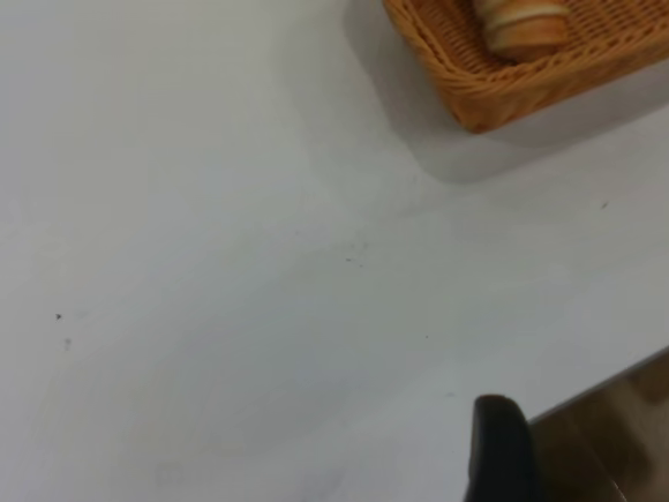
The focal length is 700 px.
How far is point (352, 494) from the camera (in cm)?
40.6
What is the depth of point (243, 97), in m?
0.535
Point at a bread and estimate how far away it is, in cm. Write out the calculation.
Position in the image: (521, 23)
Edge pixels: (482, 31), (566, 31)
Span in pixels = 566 - 482 = 84 px
True span ~ 6.0 cm
Depth = focal length * true span / span in pixels = 700 * 6.0 / 84 = 50.0 cm
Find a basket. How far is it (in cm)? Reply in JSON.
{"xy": [542, 87], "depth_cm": 44.5}
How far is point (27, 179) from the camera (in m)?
0.506
